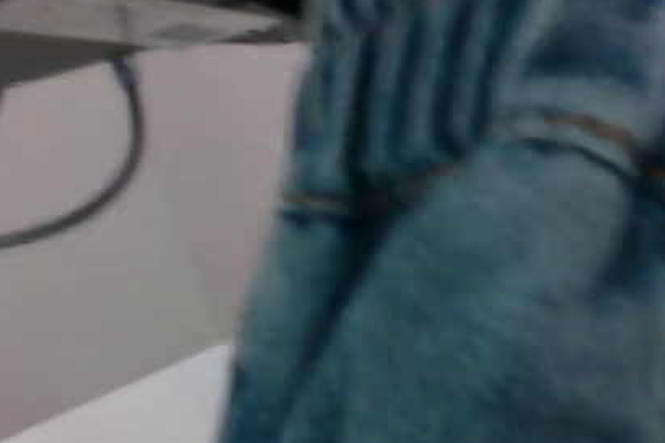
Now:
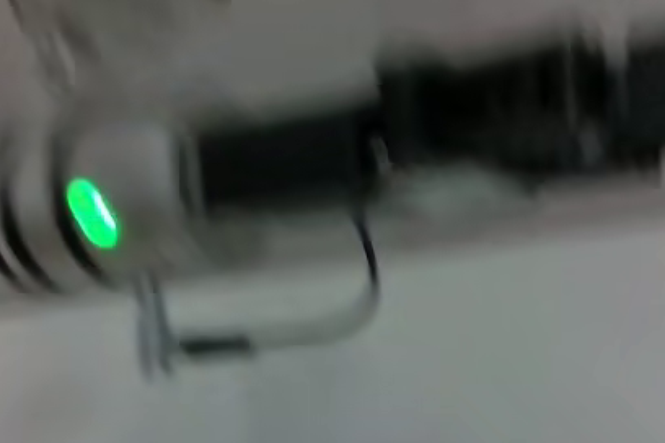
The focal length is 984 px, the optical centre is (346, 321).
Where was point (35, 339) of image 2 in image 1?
out of view
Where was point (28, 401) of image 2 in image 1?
out of view
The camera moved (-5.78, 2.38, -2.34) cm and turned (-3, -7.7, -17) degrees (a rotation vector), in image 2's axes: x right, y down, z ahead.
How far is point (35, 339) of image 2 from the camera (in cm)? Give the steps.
Same point in image 1: out of view, so can't triangulate
Estimated depth ~ 57.3 cm
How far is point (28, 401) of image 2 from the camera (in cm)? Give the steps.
Same point in image 1: out of view, so can't triangulate
Estimated depth ~ 50.9 cm
